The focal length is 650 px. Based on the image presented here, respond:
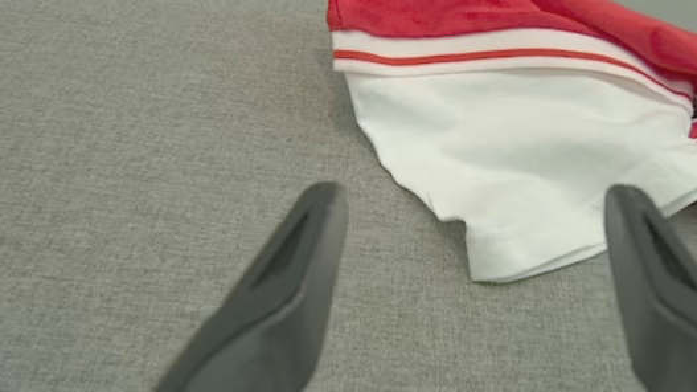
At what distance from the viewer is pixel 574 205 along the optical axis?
22.9cm

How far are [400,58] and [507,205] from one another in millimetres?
75

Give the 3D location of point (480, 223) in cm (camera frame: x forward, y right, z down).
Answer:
(21.5, 4.5, 0.9)

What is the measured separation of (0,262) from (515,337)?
0.514 ft

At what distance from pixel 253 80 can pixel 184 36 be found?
1.89 inches

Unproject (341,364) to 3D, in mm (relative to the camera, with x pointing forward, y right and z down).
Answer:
(190, -1, 48)

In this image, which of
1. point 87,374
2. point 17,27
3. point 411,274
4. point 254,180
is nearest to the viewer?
point 87,374

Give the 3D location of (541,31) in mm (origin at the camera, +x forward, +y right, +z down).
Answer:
(251, 79, -67)

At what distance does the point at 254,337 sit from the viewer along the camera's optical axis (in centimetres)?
7.9

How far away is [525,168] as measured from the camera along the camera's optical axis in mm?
237

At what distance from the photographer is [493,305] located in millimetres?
207

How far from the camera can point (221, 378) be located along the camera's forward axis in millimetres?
74

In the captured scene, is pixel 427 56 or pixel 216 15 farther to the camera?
pixel 216 15

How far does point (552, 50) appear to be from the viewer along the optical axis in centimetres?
24.8

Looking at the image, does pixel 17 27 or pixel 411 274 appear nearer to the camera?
pixel 411 274

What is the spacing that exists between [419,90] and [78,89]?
0.135 meters

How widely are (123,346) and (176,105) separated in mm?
110

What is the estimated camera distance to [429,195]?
233mm

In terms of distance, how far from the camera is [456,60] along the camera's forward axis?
0.842 ft

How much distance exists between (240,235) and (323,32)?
145 millimetres

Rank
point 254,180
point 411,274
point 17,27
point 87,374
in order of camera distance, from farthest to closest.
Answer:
point 17,27
point 254,180
point 411,274
point 87,374

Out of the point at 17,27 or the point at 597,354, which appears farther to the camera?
the point at 17,27

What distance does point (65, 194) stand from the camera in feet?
0.755
